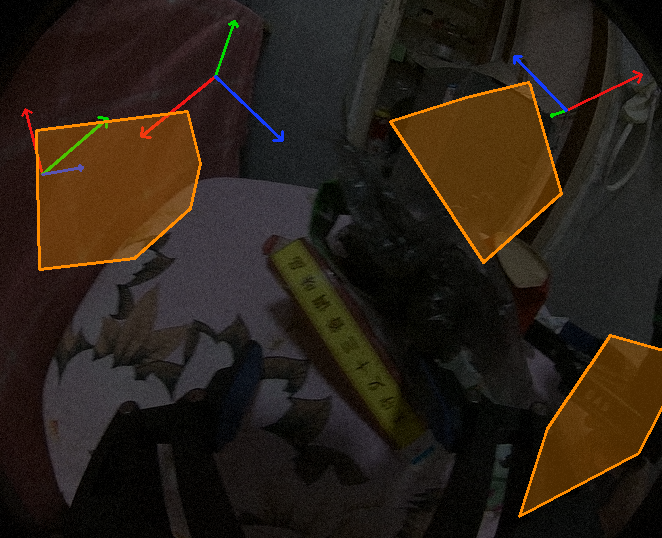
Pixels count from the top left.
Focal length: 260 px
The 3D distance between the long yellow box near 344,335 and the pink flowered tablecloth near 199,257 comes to 5.2 inches.
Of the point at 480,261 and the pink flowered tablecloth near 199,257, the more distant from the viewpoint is the pink flowered tablecloth near 199,257.
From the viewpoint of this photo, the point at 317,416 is 4.5 inches away.
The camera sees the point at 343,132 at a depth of 19.1 inches.
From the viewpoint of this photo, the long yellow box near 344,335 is 4.4 inches away.
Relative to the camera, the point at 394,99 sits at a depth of 50.2 inches.
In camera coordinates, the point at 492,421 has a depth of 2.3 inches.
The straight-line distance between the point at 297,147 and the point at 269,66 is 8.1 inches.
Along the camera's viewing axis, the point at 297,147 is 20.1 inches out.
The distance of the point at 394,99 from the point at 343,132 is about 46.8 inches.
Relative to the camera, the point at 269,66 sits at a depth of 14.7 inches.
